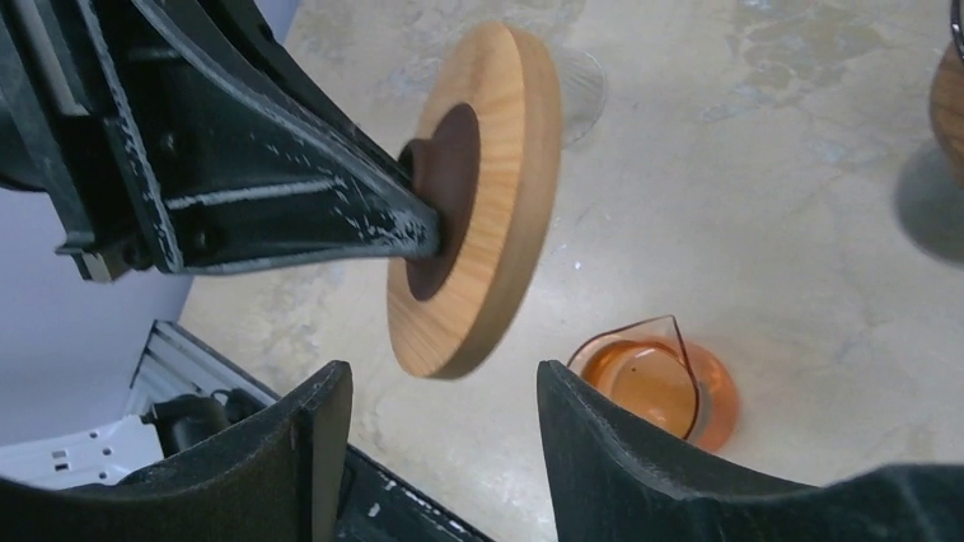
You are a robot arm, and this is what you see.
- How far forward until the jaws are level with the round wooden disc seen at (x=496, y=75)? Answer in cm.
- 6.9 centimeters or so.
- How far sideways must you move the gripper to be aligned with the round wooden disc seen at (x=496, y=75)? Answer in cm.
- Estimate: 1.5 centimeters to the right.
